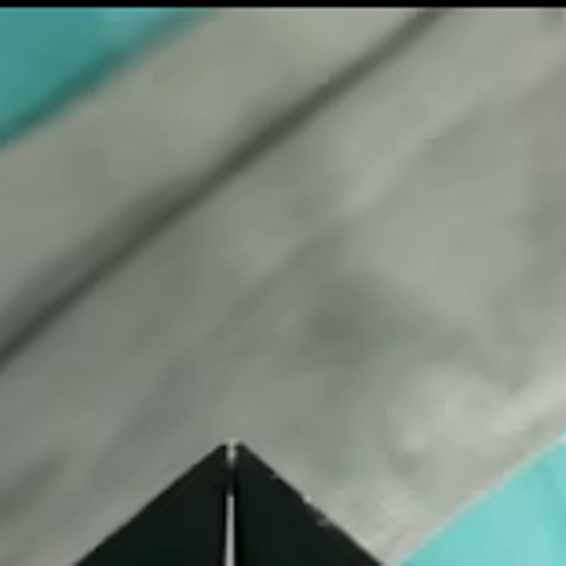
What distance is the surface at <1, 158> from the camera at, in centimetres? That's 18.1 centimetres.
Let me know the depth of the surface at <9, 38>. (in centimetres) Approximately 17.9 centimetres.
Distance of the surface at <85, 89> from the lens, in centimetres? I'd say 18.6 centimetres.
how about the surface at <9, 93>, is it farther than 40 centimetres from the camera No
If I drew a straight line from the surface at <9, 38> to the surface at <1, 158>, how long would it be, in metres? Around 0.024 metres.
